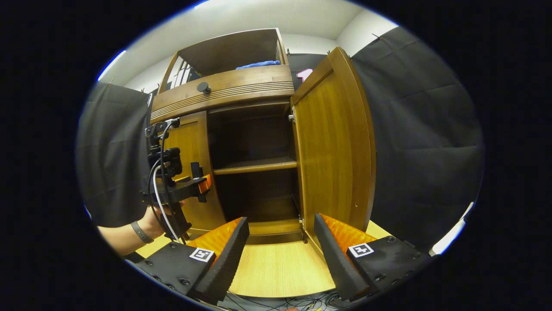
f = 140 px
- Point (195, 148) is how far from the camera? I need it in metres. Roughly is fine. Reply in plain English.
- Roughly 0.40m from the viewpoint.
- Camera-wise, point (212, 174) or point (349, 237), which is closer? Reply in plain English.
- That's point (349, 237).
- Would you say point (268, 168) lies more than 0.7m from where the camera is?
- nope
- Could you tell me how far apart point (212, 174) and point (328, 147) really are? I need it in metres. Roughly is fine. Reply in plain English.
- About 0.37m.
